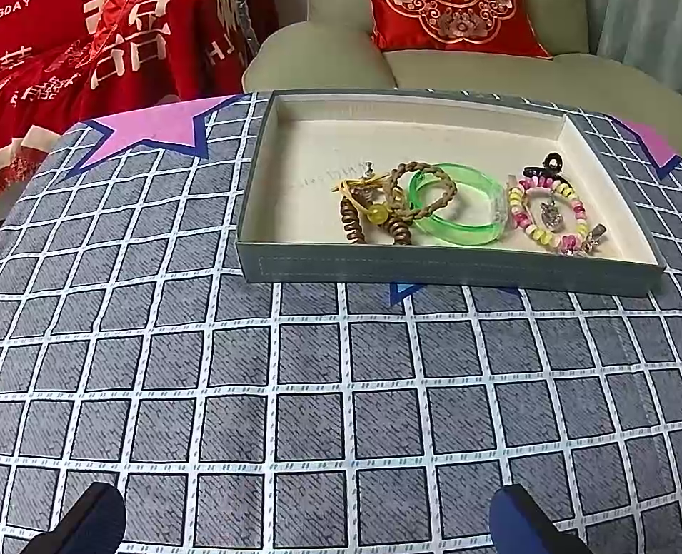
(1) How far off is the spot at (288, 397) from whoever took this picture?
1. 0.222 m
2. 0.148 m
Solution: 1. 0.222 m
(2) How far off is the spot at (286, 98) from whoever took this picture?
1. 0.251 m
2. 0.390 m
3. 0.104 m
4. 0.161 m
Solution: 2. 0.390 m
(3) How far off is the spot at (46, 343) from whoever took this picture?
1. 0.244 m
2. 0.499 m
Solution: 1. 0.244 m
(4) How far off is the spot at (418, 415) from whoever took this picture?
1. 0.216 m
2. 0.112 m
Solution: 1. 0.216 m
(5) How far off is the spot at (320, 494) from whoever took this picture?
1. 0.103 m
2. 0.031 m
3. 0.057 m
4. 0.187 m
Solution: 4. 0.187 m
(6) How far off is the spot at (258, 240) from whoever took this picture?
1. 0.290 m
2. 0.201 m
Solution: 1. 0.290 m
